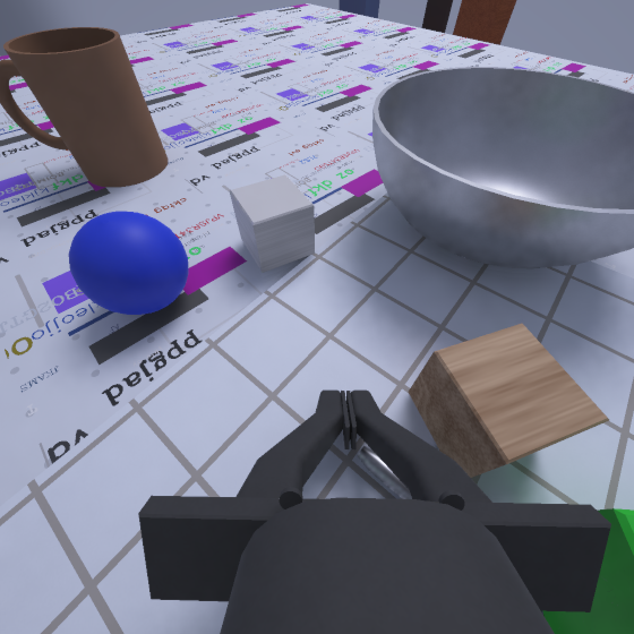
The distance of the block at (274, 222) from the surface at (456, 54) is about 0.571 m.
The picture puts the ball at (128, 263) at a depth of 0.144 m.
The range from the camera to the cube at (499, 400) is 0.106 m.
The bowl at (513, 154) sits 0.250 m from the camera.
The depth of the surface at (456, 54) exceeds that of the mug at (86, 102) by 0.290 m.
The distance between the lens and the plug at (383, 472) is 0.124 m.
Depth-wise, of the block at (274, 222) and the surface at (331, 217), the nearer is the block at (274, 222).
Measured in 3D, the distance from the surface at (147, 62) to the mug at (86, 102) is 0.372 m.
